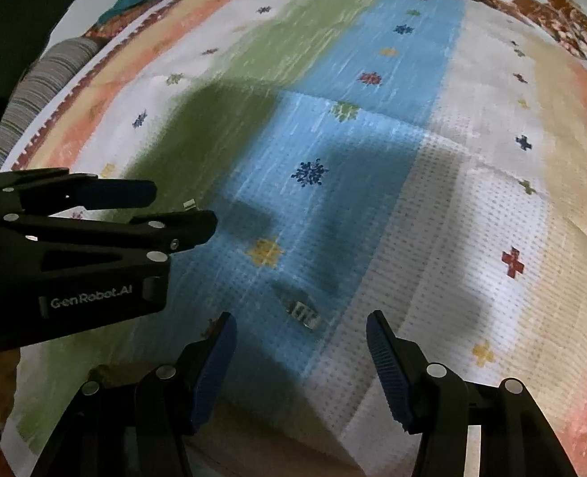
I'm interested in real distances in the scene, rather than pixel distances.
The distance separating point x=227, y=330 and point x=424, y=305 is roughly 10.2 centimetres.
When point x=352, y=93 and point x=526, y=245 are compared by distance to the camera, the closer is point x=526, y=245.
From the viewpoint of this photo, point x=463, y=198 is 14.8 centimetres away.
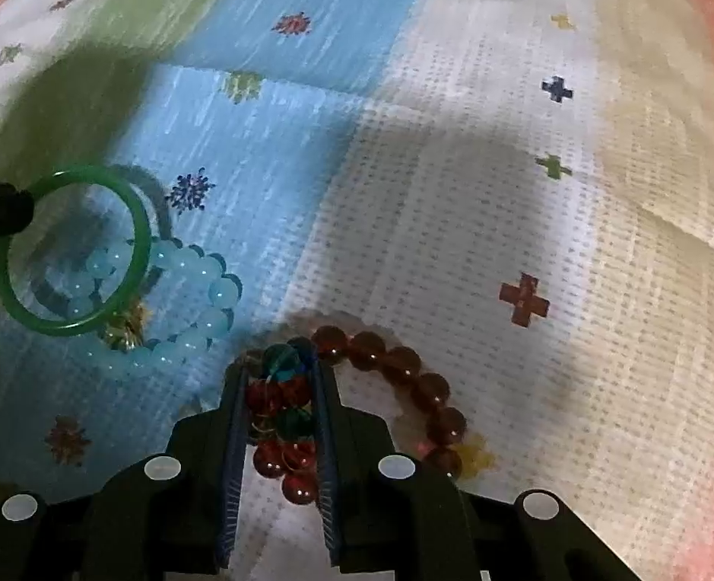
The distance separating point x=73, y=32 and point x=71, y=129 is roughly 9.4 centimetres.
When point x=132, y=114 and point x=546, y=474 are compared by distance to the camera, the closer is point x=546, y=474.
From the viewpoint of this photo, point x=283, y=32 is 21.6 centimetres away.
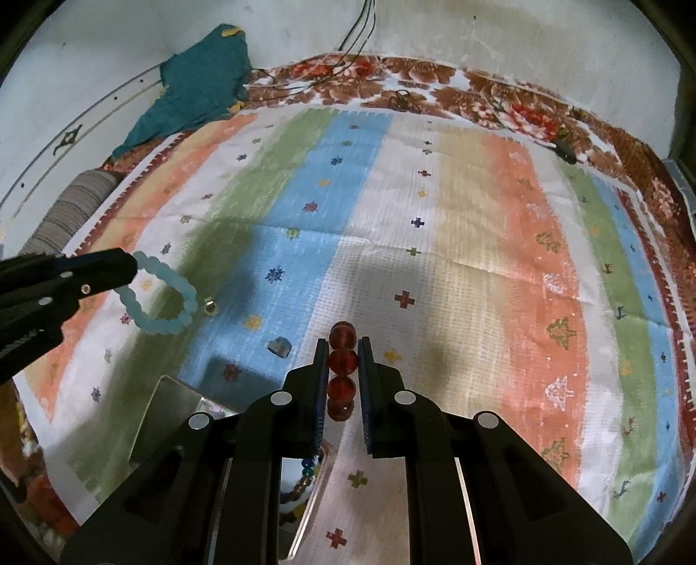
The distance separating point x=454, y=399 and point x=201, y=184 is roughly 49.2 centimetres.
When point x=226, y=213 and point x=338, y=156 are compared by distance to the camera, the closer is point x=226, y=213.
From the viewpoint of this photo, point x=267, y=277 is 28.9 centimetres away.
